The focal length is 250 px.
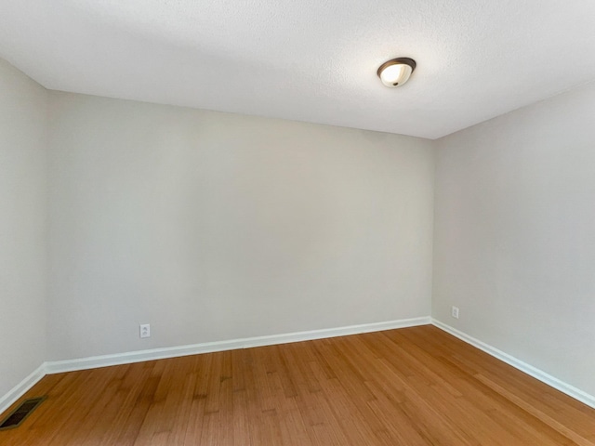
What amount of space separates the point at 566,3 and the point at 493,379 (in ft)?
8.26

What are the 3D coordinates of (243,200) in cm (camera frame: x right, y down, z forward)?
(-54, -23, 245)

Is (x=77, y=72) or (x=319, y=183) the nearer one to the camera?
(x=77, y=72)

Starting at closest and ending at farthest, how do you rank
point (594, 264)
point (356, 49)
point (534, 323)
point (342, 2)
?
point (342, 2) < point (356, 49) < point (594, 264) < point (534, 323)

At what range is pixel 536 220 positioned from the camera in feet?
6.82

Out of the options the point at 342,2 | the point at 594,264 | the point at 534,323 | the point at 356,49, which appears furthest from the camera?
the point at 534,323

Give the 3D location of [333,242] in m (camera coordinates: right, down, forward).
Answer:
(0.40, 0.21, 2.75)

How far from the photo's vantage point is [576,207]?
184 centimetres

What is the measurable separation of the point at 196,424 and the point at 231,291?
1.06 m

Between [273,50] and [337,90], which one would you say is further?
[337,90]

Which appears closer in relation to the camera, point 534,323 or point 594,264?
point 594,264

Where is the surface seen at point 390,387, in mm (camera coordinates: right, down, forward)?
(730, 1290, 1917)

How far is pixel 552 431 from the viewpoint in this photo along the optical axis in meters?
1.54

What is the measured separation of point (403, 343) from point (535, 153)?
2145 mm

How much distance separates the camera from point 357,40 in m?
1.41

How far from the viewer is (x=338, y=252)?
2771 mm

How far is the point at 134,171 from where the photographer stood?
2.18 metres

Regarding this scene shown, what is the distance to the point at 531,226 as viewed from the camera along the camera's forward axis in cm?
212

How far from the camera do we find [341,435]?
4.90ft

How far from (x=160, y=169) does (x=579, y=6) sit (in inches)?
113

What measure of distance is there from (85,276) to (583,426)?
149 inches

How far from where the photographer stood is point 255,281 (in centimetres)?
251

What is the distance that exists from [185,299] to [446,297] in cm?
292
